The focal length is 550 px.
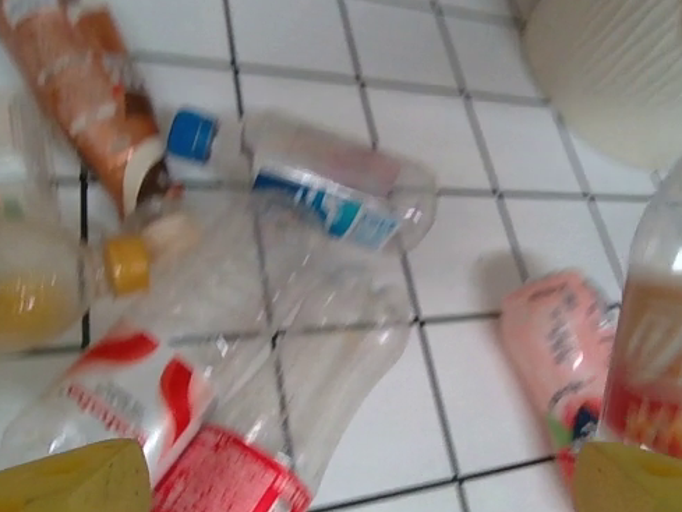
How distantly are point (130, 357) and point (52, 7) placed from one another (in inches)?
7.67

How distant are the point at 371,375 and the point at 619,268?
25.3cm

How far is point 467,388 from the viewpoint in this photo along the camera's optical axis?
35.5 centimetres

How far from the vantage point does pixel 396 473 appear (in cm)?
31.4

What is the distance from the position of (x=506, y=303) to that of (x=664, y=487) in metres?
0.287

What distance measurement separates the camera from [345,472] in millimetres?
304

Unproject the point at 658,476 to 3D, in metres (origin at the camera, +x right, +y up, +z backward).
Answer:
(0.045, -0.031, -0.075)

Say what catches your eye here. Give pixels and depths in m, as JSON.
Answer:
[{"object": "loose bottles", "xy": [314, 194], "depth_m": 0.319}]

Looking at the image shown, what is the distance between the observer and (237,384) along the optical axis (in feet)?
1.000

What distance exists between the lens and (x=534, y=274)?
16.45 inches

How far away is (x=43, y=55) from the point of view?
0.289 m

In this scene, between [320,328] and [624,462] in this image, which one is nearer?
[624,462]

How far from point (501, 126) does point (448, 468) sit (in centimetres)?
29.4

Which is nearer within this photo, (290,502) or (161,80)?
(290,502)

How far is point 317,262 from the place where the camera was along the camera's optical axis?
0.355 m

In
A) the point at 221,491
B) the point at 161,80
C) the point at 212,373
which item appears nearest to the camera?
the point at 221,491

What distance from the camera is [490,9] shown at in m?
0.549

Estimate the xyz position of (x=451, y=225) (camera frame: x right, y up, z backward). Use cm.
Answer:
(8.2, 2.3, -40.9)
